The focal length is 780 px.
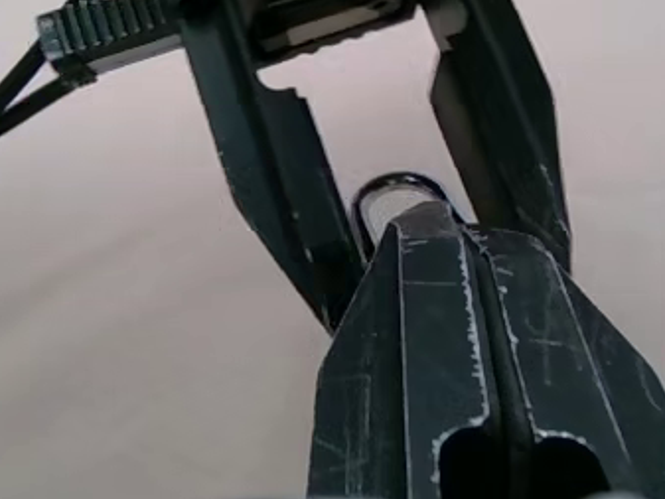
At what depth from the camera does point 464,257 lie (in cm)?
7.6

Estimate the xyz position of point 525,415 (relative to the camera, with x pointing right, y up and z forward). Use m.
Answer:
(0.016, -0.013, 0.062)

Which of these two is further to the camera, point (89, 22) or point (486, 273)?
point (89, 22)

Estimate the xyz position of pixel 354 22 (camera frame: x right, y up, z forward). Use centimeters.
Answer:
(0.4, 4.4, 14.9)

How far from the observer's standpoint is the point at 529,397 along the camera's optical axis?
0.203 ft

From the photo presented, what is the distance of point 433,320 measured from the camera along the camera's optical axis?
6.9 centimetres

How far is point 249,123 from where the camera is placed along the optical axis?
11.7cm

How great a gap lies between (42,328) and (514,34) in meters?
0.155

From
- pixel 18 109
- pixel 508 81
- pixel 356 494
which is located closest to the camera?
pixel 356 494

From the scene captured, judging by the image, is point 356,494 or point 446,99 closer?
point 356,494

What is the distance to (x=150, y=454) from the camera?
0.189 metres

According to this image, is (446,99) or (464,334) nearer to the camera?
(464,334)

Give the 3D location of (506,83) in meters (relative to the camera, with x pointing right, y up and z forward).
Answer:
(0.028, 0.027, 0.122)

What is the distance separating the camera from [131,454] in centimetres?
18.9

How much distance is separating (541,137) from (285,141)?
0.132 ft

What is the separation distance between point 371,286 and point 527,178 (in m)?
0.055

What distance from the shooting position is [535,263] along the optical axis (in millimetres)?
74

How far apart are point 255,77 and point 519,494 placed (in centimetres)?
7.9

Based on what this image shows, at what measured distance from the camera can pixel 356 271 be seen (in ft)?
0.383

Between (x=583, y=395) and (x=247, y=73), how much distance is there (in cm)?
7.7

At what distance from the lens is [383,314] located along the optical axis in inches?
2.82

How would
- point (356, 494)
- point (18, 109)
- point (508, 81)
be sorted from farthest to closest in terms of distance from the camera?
point (18, 109), point (508, 81), point (356, 494)

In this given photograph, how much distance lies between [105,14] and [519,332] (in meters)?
0.094
